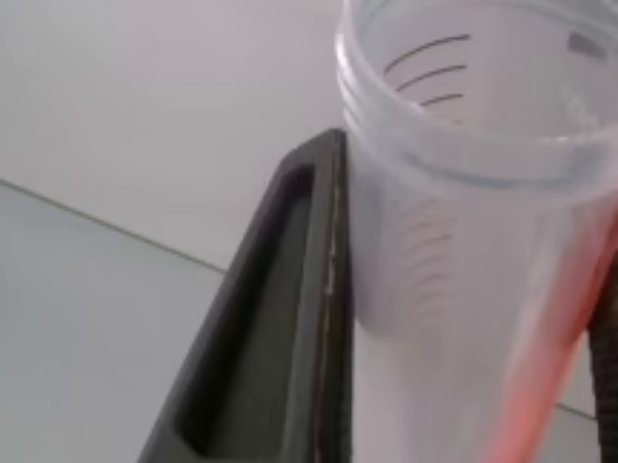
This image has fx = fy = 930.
depth of the point at (130, 330): 1.10 m
range to the point at (95, 458): 1.09 m
depth of the point at (207, 167): 1.02 m
camera depth of the point at (27, 164): 1.10 m
the point at (130, 150) distance from viewpoint: 1.04 m
